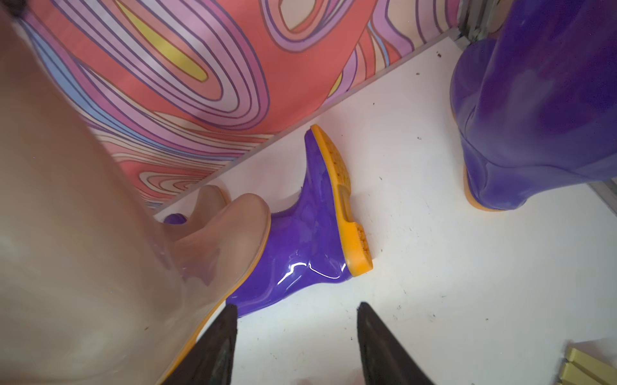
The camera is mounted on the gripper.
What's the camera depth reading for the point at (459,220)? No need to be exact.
30 cm
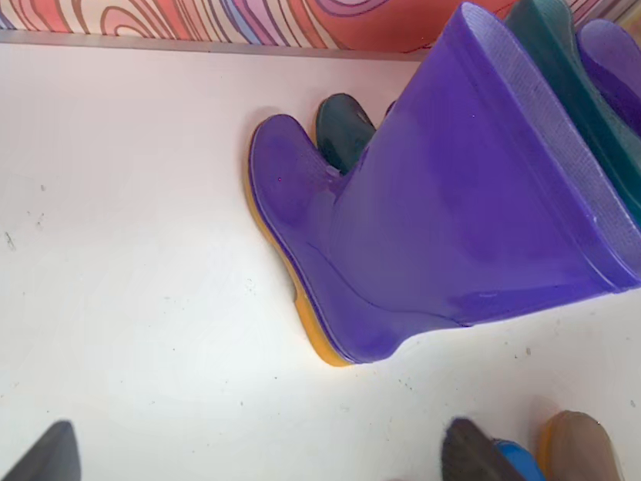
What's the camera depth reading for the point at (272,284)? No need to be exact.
49 cm
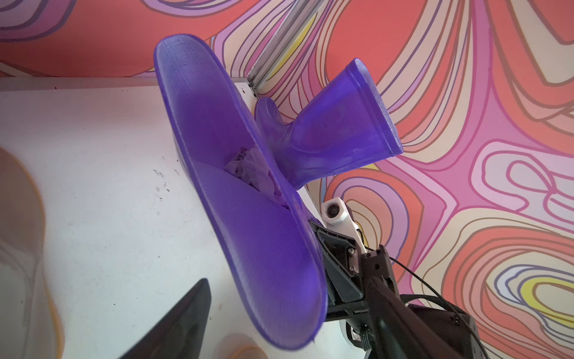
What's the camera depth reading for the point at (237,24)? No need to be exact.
41 cm
